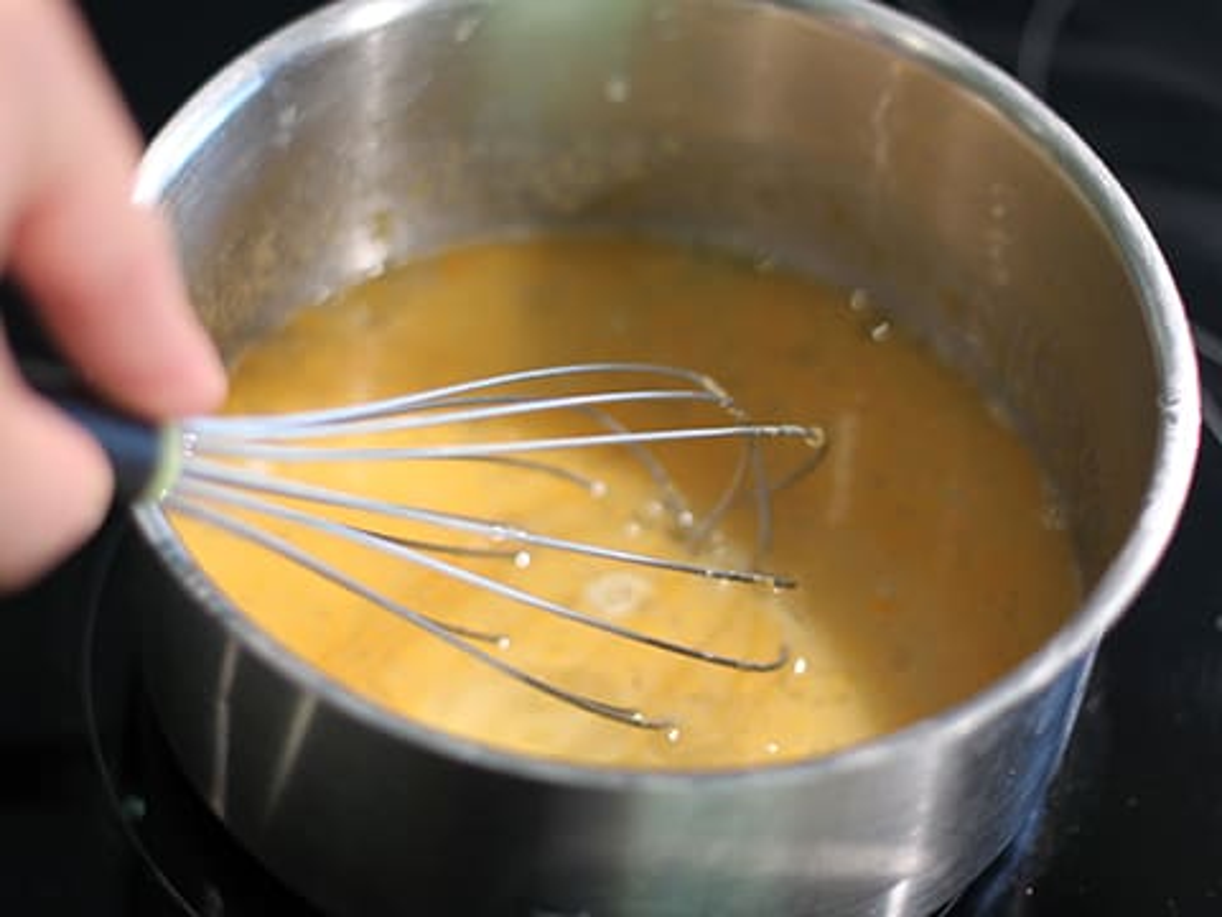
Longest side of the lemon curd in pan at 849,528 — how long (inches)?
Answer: 7 in.
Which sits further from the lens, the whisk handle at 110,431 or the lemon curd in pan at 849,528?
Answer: The lemon curd in pan.
